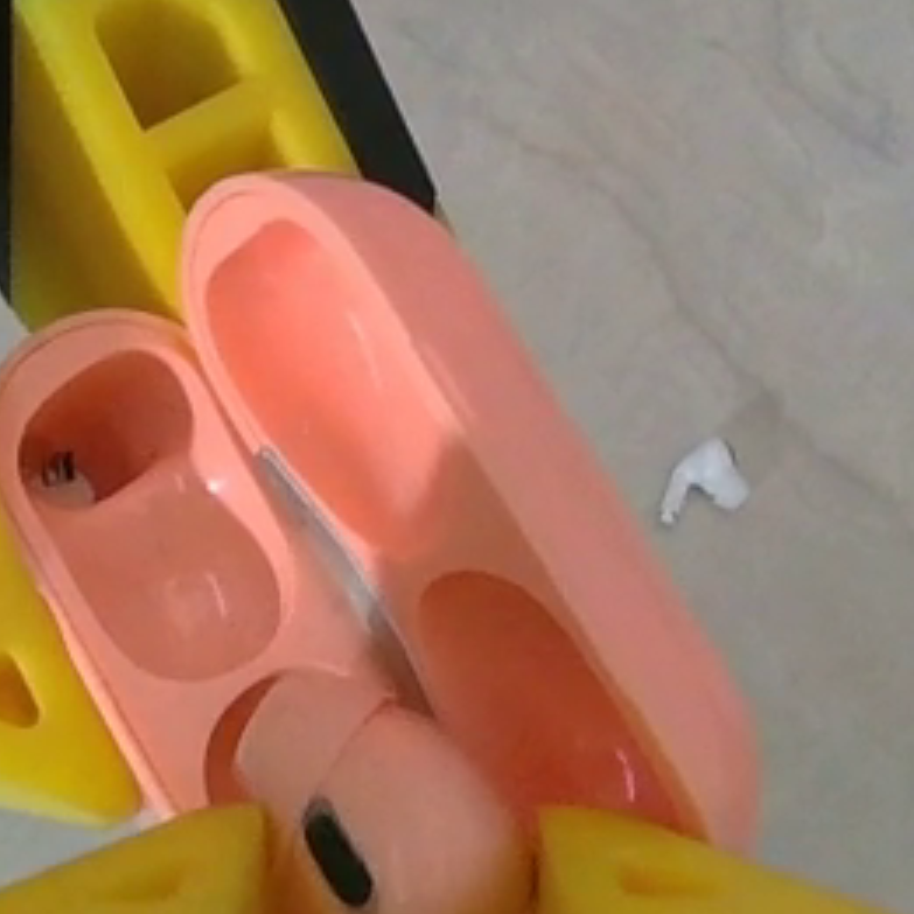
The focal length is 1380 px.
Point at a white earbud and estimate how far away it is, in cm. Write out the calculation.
Location: (698, 478)
Endpoints: (660, 504), (738, 465)
Span in the image = √((738 - 660)² + (504 - 465)²) = 87 px
Real span ≈ 2.8 cm
Distance from the camera = focal length × real span / span in the image = 1380 × 2.8 / 87 = 44.4 cm
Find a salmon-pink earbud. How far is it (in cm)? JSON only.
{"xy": [400, 835], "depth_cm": 8.2}
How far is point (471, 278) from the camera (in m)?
0.095
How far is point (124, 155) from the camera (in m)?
0.104
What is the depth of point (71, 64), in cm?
10.4
